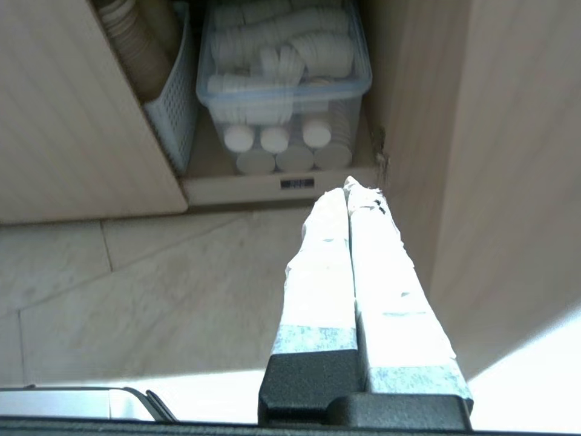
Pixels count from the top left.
Operator: Tell me the distance from the camera to the white basket located at <173, 120>. I need it in centimetres.
Robot: That's 78.1 cm.
Operator: What's the range from the camera to the spot at pixel <513, 82> (centimetres)?
Robot: Close to 30.8 cm.
Operator: need distance the spot at pixel <55, 276> to the white basket located at <173, 120>
I need it in centimetres.
Robot: Roughly 41.6 cm in a straight line.
Operator: Please give distance of the spot at pixel <513, 82> from the spot at pixel <288, 187>. I need it in centimetres.
Robot: roughly 54.9 cm
Operator: Please tell me the depth of the spot at pixel <262, 150> as seen from the camera. I need it in centimetres.
Robot: Roughly 79.4 cm from the viewpoint.
Operator: Check whether the distance from the camera to the spot at pixel <580, 22> is below 10 cm. (Y/N)
Robot: N
